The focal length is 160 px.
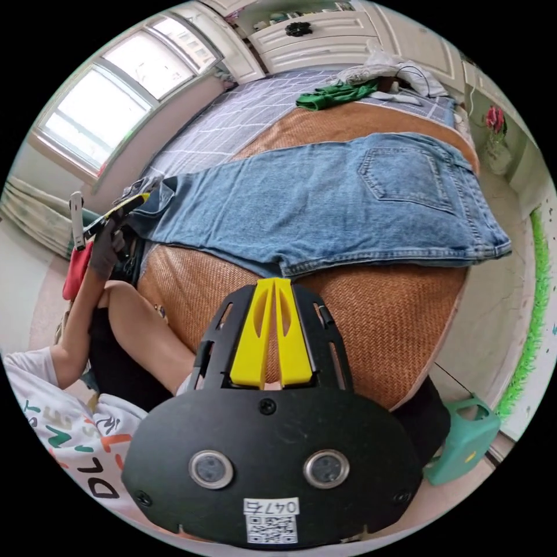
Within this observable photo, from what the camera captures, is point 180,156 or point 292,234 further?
point 180,156

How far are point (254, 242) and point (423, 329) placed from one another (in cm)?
32.1

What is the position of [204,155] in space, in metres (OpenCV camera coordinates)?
(-0.361, -0.605, 0.577)

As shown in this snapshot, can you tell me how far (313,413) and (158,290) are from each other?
1.705ft

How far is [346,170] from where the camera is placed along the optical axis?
0.27m

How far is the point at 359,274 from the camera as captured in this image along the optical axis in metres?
0.23

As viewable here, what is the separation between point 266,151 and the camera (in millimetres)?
391

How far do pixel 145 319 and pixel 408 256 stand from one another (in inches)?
21.05

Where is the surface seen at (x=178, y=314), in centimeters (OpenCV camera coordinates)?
(-24.7, 7.4, 34.7)

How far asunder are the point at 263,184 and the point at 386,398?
0.48 meters

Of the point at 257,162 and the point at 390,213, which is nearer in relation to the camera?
the point at 390,213

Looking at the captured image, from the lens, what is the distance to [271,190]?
0.34 m

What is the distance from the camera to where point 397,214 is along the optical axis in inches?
8.05

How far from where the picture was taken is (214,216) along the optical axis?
38.1cm

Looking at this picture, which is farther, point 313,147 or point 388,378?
point 313,147

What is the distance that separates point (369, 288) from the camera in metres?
0.22

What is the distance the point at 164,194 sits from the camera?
1.590 feet

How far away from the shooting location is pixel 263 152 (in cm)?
39.6

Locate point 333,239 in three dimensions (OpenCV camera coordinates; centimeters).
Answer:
(8.2, -7.1, 24.6)

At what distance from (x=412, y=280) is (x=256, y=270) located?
250mm

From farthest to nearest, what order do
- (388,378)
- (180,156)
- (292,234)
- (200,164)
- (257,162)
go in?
1. (180,156)
2. (200,164)
3. (257,162)
4. (292,234)
5. (388,378)

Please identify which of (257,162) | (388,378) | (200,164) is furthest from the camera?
(200,164)

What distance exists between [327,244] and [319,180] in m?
0.15
